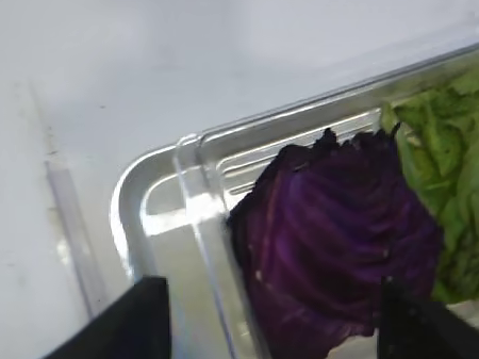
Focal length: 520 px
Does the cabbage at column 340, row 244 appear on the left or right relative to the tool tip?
right

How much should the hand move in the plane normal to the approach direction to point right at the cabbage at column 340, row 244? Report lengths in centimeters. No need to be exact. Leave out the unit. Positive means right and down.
[3, 5]

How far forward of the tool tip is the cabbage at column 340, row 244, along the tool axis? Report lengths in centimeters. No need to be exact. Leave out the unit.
12

